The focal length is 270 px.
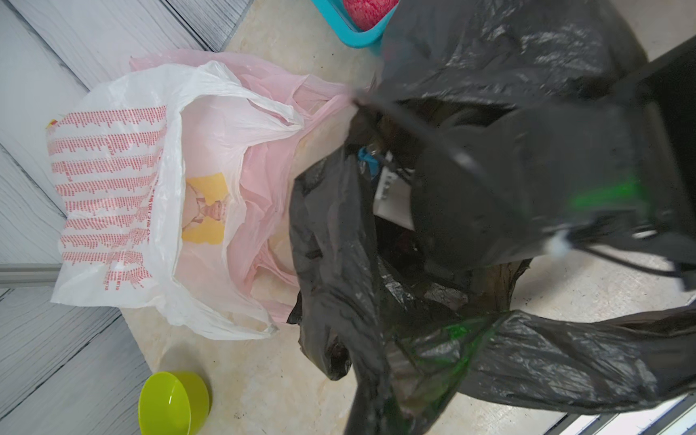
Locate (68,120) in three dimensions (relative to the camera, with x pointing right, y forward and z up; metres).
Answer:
(-0.306, 0.325, 0.099)

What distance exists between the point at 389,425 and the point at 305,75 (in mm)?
431

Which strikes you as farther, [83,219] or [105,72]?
[105,72]

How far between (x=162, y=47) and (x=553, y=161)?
22.23 inches

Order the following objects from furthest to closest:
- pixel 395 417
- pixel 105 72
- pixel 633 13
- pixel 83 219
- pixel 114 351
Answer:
pixel 114 351 → pixel 105 72 → pixel 83 219 → pixel 633 13 → pixel 395 417

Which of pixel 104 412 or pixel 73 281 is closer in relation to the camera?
pixel 73 281

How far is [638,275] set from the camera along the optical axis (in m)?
0.24

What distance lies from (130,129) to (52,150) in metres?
0.10

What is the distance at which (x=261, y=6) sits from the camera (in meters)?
0.47

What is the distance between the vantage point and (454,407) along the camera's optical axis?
288 mm

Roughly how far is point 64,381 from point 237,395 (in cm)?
29.6

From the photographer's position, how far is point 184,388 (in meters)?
0.40

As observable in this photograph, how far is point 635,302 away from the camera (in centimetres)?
24.0

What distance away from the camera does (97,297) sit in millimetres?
322

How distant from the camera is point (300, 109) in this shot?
386 mm

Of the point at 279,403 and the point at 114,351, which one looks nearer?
the point at 279,403

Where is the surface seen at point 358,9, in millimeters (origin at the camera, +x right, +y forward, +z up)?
(14, 335, 231)

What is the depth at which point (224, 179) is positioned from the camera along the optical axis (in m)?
0.38

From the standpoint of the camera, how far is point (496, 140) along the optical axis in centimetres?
8.7

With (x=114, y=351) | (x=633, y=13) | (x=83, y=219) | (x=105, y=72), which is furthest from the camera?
(x=114, y=351)

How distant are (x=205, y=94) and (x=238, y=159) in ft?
0.28

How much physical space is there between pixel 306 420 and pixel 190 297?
21.8 cm

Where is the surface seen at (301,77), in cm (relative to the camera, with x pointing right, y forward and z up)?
(-6.5, 40.6, 18.7)
